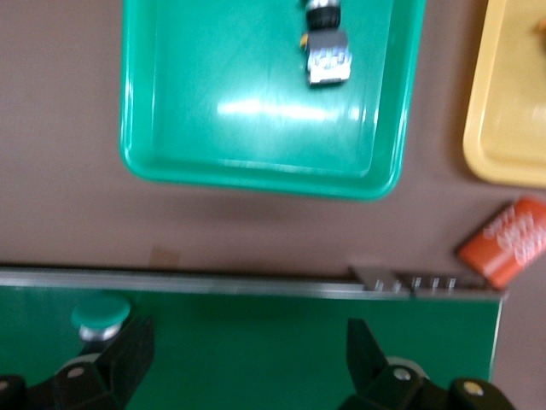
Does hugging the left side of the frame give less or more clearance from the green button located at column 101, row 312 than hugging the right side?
Less
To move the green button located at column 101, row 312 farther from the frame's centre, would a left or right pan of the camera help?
Right
